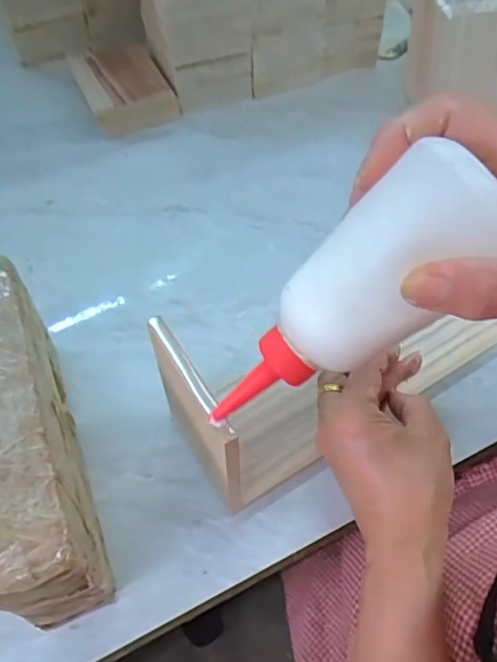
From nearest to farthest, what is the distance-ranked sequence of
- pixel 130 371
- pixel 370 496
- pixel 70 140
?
pixel 370 496
pixel 130 371
pixel 70 140

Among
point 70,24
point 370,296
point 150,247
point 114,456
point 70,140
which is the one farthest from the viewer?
point 70,24

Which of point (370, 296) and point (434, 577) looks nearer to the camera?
point (370, 296)

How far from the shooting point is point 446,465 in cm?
30.0

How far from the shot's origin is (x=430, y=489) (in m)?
0.290

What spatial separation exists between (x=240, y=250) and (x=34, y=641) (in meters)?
0.336

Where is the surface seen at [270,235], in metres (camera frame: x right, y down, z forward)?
(0.021, -0.089, 0.496)

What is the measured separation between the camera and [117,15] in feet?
2.175

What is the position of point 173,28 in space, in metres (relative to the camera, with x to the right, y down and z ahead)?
(-0.073, -0.294, 0.529)

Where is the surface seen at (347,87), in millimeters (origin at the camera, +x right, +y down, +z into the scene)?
(119, -292, 640)

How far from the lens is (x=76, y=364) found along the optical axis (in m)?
0.412

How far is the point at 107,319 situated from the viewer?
0.435 meters

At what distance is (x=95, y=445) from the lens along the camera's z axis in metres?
0.374

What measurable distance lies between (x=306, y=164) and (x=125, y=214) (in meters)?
0.196

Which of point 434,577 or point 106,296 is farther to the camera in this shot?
point 106,296

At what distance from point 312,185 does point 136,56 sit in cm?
26.5

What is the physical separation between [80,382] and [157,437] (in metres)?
0.077

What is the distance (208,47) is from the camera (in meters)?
0.549

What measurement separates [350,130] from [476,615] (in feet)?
1.626

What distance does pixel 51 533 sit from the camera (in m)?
0.241

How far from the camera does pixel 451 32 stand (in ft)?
1.824

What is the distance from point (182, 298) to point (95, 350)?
0.085 meters

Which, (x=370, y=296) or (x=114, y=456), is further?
(x=114, y=456)
